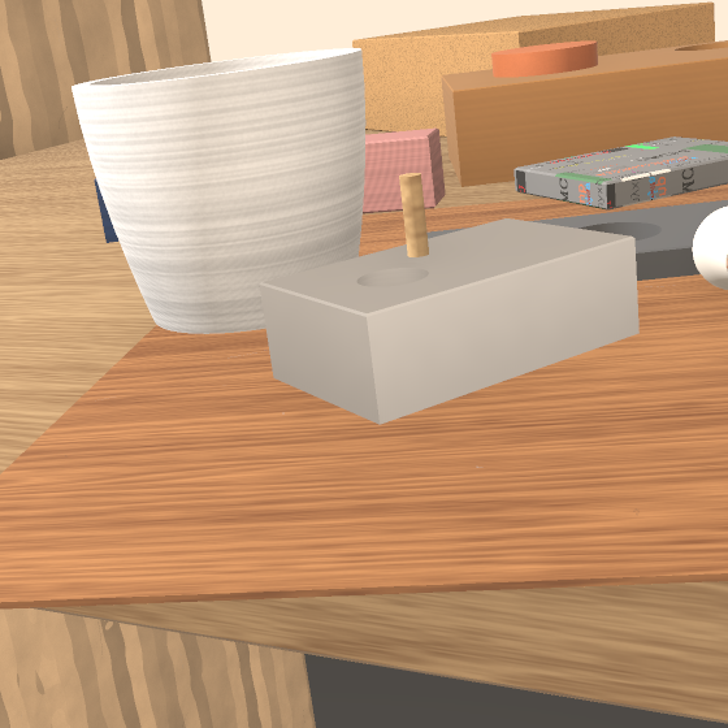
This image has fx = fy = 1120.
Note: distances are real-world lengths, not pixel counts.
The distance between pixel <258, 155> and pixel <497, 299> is 0.081 m.
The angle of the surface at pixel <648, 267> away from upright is 0°.
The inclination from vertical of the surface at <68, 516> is 90°.
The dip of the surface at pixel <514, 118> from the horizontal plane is 90°.
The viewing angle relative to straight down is 72°.
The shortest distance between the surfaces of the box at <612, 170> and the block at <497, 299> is 0.115 m.
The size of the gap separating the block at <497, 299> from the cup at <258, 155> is 0.032 m.
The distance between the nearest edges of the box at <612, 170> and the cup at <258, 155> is 0.105 m.
